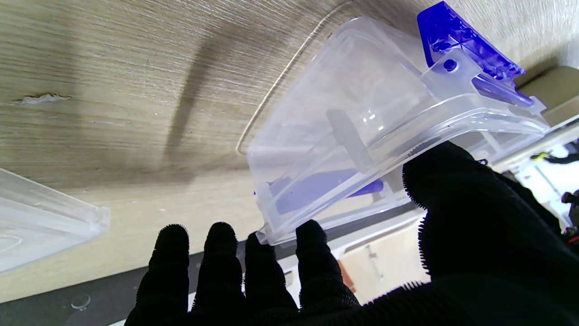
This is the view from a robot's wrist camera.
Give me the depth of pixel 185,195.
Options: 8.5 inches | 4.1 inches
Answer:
8.5 inches
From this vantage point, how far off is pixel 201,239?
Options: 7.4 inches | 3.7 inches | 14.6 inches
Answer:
14.6 inches
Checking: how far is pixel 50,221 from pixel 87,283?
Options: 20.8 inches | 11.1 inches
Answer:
11.1 inches
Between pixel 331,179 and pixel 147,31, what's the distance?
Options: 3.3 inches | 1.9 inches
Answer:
3.3 inches
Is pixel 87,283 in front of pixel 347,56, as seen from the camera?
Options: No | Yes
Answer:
No
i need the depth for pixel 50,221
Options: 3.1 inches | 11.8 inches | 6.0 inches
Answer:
6.0 inches
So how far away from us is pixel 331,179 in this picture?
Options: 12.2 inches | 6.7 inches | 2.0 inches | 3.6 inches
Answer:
3.6 inches
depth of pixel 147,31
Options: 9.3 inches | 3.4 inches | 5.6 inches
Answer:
3.4 inches
